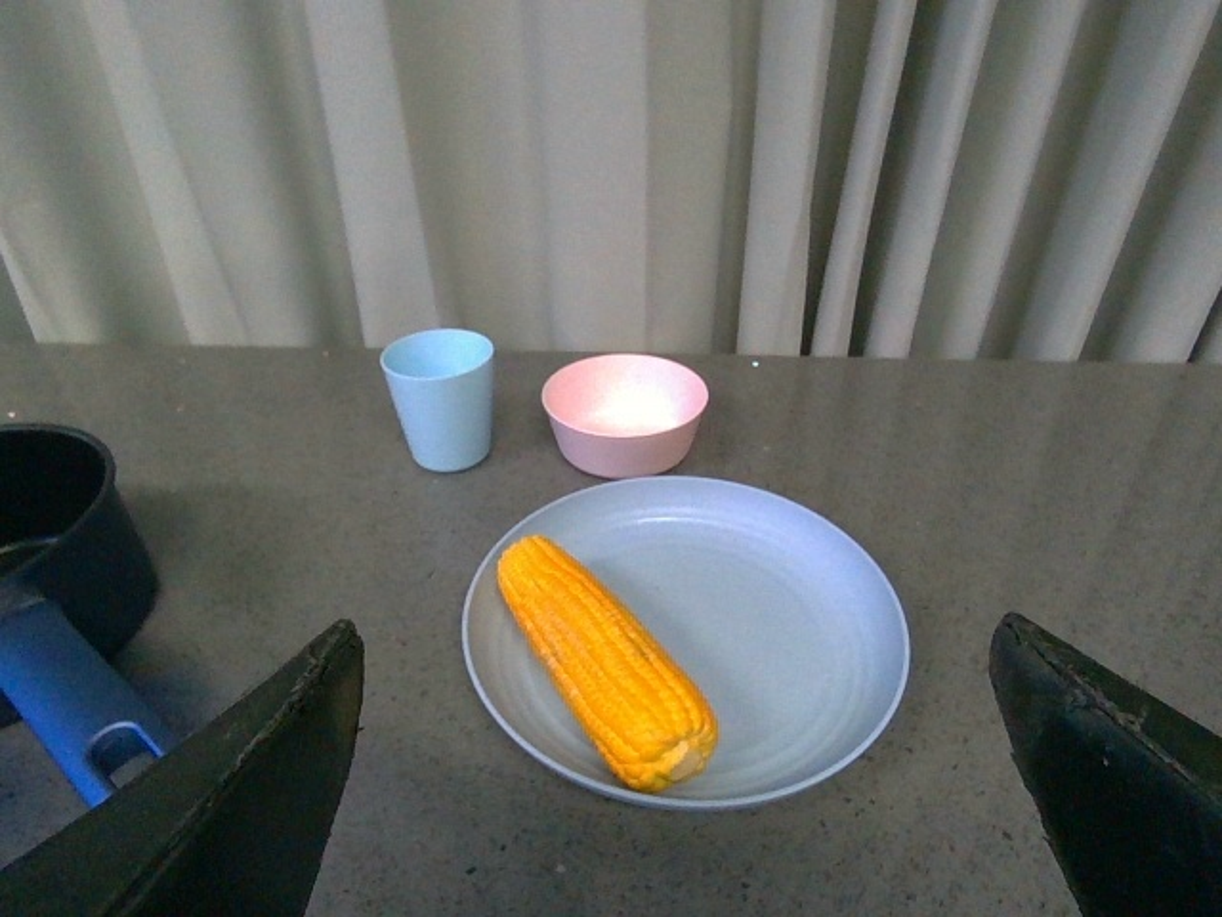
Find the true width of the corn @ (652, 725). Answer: Roughly 4.8 cm.
